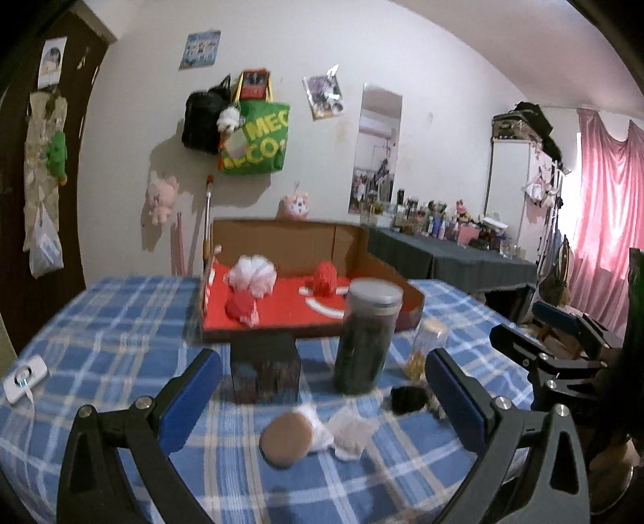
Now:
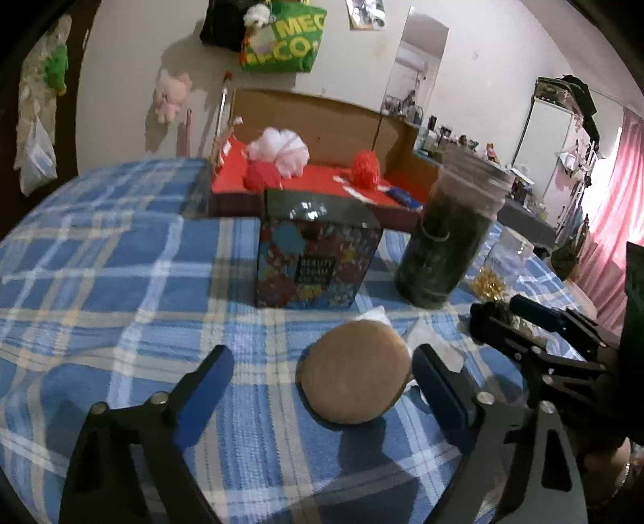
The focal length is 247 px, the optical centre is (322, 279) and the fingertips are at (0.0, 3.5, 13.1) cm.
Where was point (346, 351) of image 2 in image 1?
[281, 430]
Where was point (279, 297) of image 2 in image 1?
[249, 399]
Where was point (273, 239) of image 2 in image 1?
[238, 371]
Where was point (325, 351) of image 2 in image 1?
[272, 429]
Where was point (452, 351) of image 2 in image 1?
[363, 426]
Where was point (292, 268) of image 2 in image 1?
[252, 384]
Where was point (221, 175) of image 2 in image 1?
[208, 309]
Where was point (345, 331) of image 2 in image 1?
[282, 419]
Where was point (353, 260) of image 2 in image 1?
[288, 377]
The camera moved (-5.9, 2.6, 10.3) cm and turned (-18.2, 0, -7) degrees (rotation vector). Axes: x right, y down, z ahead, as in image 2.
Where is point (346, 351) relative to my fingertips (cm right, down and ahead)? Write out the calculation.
In image 1: (281, 430)
Lens distortion: too large to triangulate
Estimated depth ≈ 11.1 cm
Right of the camera = (x − centre x) × depth / focal length = (346 − 322) × 11.1 / 247 = 1.1 cm
Down from the camera = (y − centre y) × depth / focal length = (351 − 279) × 11.1 / 247 = 3.2 cm
From the fingertips = (right, down, depth) − fingertips = (1.1, 3.2, 11.1) − (0.0, 3.5, 13.1) = (1.1, -0.3, -2.0) cm
Between the fingers? yes
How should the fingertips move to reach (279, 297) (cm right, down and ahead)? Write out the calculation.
In image 1: (249, 399)
Lens distortion: too large to triangulate
Estimated depth ≈ 15.2 cm
Right of the camera = (x − centre x) × depth / focal length = (279 − 322) × 15.2 / 247 = -2.6 cm
Down from the camera = (y − centre y) × depth / focal length = (297 − 279) × 15.2 / 247 = 1.1 cm
From the fingertips = (right, down, depth) − fingertips = (-2.6, 1.1, 15.2) − (0.0, 3.5, 13.1) = (-2.6, -2.4, 2.1) cm
Between the fingers? no
